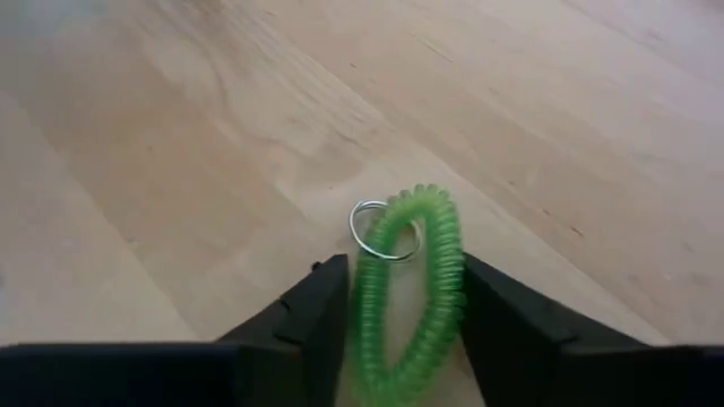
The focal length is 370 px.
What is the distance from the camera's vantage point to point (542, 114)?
118mm

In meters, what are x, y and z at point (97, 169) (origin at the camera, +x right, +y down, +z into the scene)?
(-0.085, -0.012, 0.115)

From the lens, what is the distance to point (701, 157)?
111 mm

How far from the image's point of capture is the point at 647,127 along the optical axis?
0.379 ft

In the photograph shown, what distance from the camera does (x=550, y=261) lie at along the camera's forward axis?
10.1 centimetres

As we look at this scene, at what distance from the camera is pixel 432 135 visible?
0.381 feet

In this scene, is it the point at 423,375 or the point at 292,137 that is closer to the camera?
the point at 423,375

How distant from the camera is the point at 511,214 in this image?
0.349ft

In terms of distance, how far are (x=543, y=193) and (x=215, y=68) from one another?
117 mm

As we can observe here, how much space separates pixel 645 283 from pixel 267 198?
0.109 metres

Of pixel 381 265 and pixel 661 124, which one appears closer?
pixel 381 265

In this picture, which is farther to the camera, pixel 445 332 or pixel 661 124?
pixel 661 124

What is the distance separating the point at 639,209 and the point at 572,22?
0.239 feet

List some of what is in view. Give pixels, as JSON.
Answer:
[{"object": "small metal ring", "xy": [379, 230]}]

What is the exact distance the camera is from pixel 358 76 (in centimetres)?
12.5

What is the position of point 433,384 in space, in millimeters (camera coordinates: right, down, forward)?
(17, 43, 87)

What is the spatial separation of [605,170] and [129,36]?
0.171 meters

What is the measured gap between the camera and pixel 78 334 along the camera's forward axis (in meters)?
0.097
